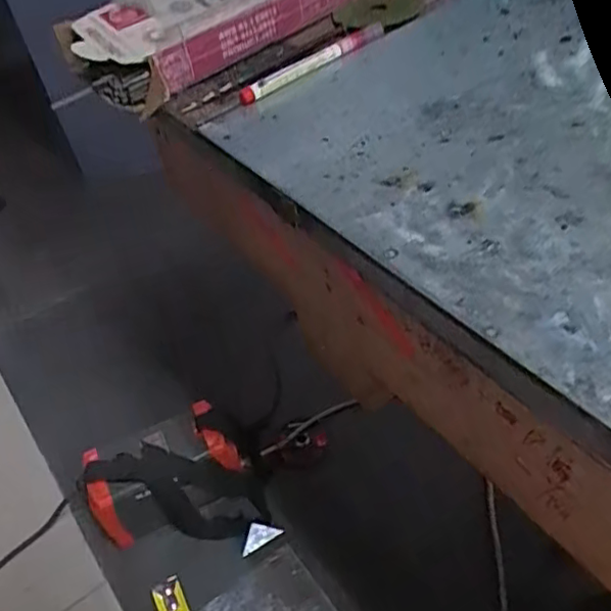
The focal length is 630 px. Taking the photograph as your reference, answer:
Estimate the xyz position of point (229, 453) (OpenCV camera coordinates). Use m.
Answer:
(-0.111, 0.215, 0.915)

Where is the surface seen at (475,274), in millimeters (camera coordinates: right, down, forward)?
(85, -16, 314)

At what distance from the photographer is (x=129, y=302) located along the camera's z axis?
1455mm

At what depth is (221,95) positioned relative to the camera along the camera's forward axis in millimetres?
484

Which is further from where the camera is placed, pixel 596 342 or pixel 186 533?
pixel 186 533

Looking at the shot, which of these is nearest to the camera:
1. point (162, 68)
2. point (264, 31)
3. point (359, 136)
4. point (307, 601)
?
point (359, 136)

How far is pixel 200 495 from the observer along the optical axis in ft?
3.105

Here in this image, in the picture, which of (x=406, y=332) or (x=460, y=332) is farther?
(x=406, y=332)

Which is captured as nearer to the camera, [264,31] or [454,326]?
[454,326]

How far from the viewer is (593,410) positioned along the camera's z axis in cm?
25.2

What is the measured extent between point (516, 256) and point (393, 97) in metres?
0.177

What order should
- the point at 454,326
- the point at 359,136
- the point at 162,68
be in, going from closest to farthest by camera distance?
the point at 454,326 → the point at 359,136 → the point at 162,68

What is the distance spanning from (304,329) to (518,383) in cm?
22.6

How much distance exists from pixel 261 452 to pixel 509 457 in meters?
0.723

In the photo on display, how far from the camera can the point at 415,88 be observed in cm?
44.8

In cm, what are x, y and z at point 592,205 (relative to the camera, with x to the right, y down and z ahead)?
(15.4, -5.3, 33.7)

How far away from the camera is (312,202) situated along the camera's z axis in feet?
1.201

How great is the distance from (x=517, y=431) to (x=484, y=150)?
174 millimetres

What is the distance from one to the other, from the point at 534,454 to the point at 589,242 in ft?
0.362

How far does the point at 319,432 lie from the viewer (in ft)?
3.388

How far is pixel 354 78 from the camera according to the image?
47.3 centimetres

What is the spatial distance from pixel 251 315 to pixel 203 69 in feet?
3.376

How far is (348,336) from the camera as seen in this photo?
1.394 ft
